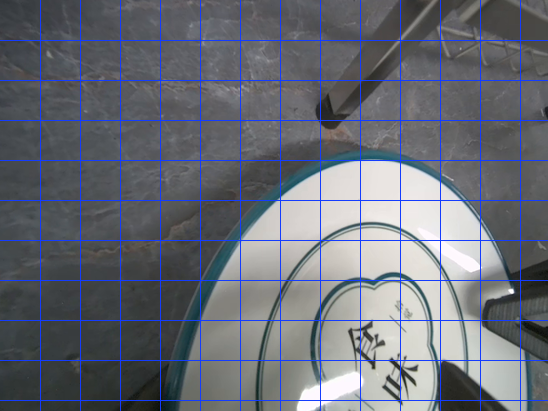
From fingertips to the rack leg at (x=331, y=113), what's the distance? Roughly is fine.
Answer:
Looks like 116 mm.
